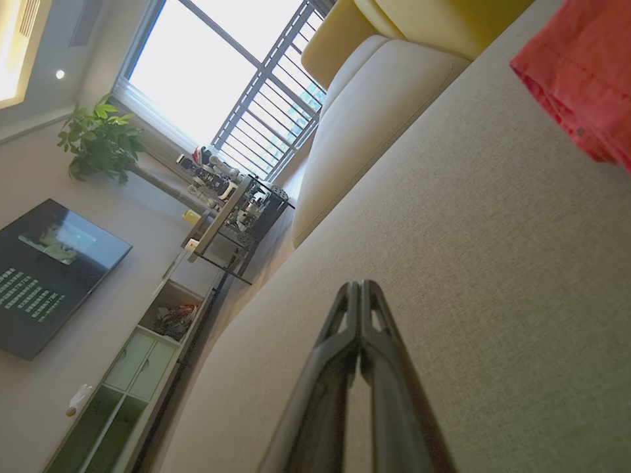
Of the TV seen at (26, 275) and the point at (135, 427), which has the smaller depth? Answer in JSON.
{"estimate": "point at (135, 427)"}
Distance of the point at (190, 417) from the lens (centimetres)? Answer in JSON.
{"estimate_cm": 53.2}
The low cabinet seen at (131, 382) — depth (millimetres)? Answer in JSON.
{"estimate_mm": 2134}
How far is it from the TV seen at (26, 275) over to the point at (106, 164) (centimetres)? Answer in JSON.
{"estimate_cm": 126.1}
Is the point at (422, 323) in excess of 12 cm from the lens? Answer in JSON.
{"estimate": true}
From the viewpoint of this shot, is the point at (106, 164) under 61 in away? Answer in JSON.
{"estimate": false}
